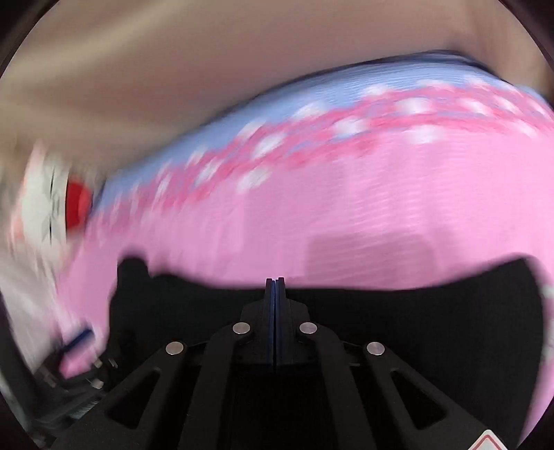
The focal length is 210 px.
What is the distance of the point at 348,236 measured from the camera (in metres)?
0.14

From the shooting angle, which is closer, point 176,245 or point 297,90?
point 176,245

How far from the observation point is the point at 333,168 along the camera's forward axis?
180 millimetres

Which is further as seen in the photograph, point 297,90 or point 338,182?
point 297,90

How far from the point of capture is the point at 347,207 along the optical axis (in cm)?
15.5

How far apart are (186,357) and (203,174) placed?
239mm

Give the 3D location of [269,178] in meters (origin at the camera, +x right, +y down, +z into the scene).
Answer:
(-0.009, -0.053, 0.205)

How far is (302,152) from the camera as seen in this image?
20.7cm

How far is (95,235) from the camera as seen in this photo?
355 mm

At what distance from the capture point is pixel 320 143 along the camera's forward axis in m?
0.20

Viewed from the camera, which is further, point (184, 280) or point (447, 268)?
point (184, 280)

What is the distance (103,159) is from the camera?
1.224ft

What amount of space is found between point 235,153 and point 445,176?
0.23m

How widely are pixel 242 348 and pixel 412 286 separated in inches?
4.03

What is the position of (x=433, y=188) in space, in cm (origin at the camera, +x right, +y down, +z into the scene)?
(11.9, -3.3, 13.1)

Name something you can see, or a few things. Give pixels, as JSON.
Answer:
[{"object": "pants", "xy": [433, 318]}]

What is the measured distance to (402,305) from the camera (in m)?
0.10

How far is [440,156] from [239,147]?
0.23 m
